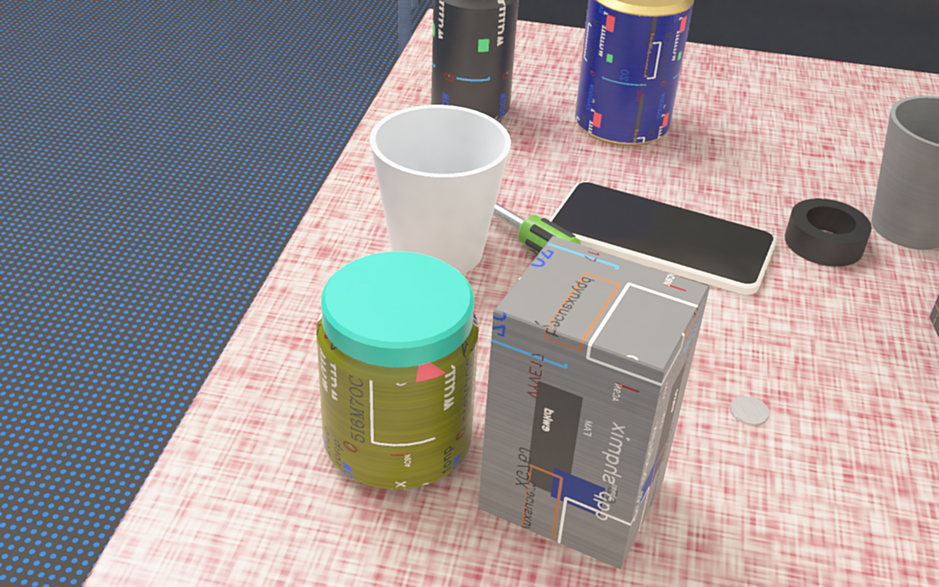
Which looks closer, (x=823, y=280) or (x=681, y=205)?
(x=823, y=280)

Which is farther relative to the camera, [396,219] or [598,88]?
[598,88]

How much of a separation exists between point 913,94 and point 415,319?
0.595 metres

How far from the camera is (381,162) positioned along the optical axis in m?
0.597

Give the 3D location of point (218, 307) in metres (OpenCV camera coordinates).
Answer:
(-0.407, 0.022, 1.680)

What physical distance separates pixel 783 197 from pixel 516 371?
373 mm

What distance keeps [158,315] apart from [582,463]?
4.354 ft

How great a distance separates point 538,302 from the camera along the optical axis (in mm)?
428

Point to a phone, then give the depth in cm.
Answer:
[667, 237], 67.4 cm

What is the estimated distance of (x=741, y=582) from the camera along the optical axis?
47.5 cm

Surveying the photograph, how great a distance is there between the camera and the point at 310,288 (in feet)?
2.065

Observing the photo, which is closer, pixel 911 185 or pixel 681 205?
pixel 911 185

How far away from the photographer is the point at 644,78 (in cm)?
74.0

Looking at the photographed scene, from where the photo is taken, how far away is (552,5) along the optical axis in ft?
3.540

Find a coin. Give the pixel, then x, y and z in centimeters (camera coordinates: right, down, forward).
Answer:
[749, 411], at (15.2, 6.4, 56.0)

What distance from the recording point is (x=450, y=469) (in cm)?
51.0

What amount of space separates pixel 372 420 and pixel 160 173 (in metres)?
1.630

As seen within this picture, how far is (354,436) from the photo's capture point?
48.6cm

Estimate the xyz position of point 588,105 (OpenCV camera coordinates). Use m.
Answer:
(0.089, -0.140, 0.772)
